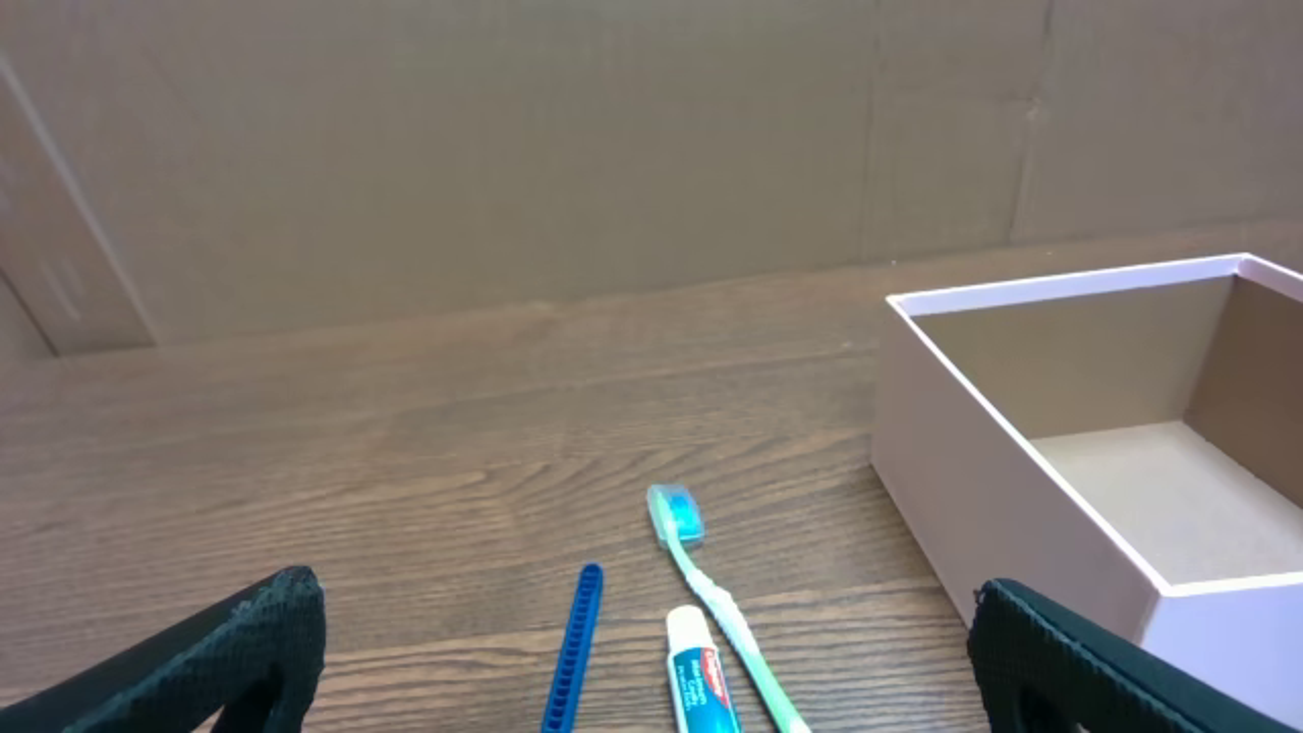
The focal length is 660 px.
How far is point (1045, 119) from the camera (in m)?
0.569
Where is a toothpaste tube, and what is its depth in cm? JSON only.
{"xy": [699, 689], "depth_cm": 24.0}
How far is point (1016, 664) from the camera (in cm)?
8.4
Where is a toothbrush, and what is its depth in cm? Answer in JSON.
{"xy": [676, 518], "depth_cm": 33.0}
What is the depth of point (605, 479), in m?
0.382
